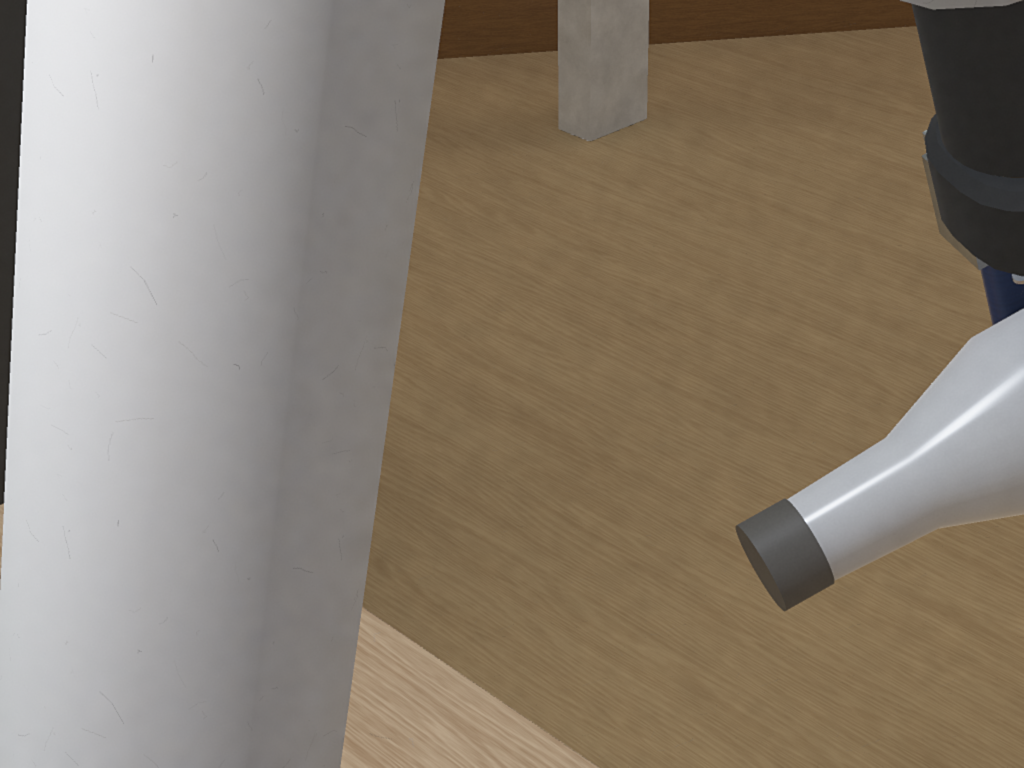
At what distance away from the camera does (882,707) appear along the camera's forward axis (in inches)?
85.75

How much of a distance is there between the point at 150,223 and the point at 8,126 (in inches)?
69.95

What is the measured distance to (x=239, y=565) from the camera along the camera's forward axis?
35.7 centimetres

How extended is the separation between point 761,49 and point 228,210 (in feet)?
12.633

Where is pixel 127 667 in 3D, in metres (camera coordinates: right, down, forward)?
(-0.075, 0.056, 0.364)

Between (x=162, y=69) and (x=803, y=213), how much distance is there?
309.2 centimetres

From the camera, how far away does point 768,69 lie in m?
3.960

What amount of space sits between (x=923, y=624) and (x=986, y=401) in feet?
5.982

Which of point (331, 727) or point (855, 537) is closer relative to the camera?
point (331, 727)

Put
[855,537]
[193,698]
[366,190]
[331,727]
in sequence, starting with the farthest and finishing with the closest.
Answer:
[855,537]
[331,727]
[193,698]
[366,190]

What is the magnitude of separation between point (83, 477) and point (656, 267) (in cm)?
284.5

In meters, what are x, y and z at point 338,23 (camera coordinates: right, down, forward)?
(-0.030, -0.062, 0.318)

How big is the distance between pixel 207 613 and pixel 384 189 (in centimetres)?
9.0

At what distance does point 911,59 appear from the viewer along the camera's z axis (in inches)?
157.24

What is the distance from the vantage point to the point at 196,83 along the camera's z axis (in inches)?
12.46

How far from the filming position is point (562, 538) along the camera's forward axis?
248.6 centimetres

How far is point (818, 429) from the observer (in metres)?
2.710

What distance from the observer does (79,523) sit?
1.165ft

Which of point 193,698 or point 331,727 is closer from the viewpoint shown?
point 193,698

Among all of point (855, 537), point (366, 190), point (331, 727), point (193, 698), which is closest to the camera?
point (366, 190)

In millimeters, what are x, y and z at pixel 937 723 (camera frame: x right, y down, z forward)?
(494, 394, 2152)

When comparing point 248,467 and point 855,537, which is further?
point 855,537

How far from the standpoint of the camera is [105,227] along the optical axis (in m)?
0.330
